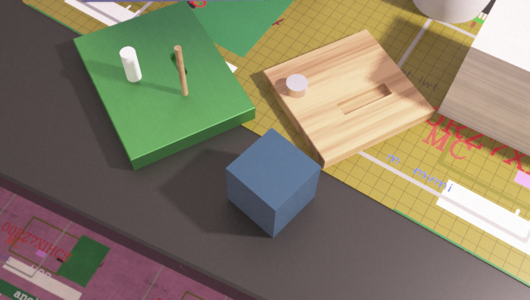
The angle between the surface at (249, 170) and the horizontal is 0 deg.
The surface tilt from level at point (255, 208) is 90 deg.
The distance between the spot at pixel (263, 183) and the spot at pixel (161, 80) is 0.121m.
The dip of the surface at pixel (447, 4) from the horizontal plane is 83 deg.
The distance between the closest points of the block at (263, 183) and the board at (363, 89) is 0.019m.
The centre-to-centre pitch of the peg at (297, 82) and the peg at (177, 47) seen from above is 0.078m.
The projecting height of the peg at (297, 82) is 0.008m.
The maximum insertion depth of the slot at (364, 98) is 0.005m.
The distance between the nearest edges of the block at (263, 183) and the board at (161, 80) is 0.034m.
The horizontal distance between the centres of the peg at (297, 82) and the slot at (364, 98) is 0.049m.
